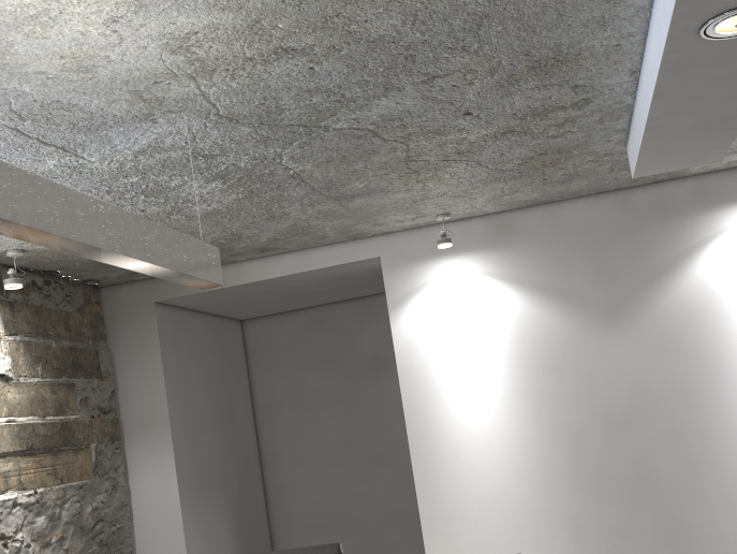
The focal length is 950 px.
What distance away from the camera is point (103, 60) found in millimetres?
2421

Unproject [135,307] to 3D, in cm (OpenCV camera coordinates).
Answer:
(-129, 17, 534)

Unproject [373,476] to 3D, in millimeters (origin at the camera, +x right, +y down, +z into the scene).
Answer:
(36, 1329, 6302)

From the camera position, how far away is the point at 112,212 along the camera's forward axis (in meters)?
2.19

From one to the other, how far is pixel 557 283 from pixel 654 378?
68cm

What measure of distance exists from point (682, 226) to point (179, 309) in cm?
287

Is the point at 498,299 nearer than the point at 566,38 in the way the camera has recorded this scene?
No

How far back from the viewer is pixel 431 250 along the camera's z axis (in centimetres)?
501

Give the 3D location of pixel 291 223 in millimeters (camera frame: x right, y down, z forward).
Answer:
(-361, -248, 4510)

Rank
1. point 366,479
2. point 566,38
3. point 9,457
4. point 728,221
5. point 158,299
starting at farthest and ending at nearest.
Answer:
point 366,479, point 158,299, point 728,221, point 9,457, point 566,38

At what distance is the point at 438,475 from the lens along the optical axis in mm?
4861

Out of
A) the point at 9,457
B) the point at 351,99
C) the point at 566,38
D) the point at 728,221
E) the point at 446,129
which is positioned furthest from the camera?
the point at 728,221

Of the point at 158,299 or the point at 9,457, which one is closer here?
the point at 9,457

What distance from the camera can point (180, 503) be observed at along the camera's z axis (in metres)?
5.16

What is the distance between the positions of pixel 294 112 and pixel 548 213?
7.35 feet

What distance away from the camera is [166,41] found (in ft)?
7.75

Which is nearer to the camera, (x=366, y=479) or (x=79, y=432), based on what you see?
(x=79, y=432)

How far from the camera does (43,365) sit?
4.64 metres

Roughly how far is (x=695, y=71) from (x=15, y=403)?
323cm

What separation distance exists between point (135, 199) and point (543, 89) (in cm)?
161

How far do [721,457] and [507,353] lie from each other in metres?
1.17

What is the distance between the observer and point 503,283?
16.1 feet

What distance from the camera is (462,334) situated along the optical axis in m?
4.92
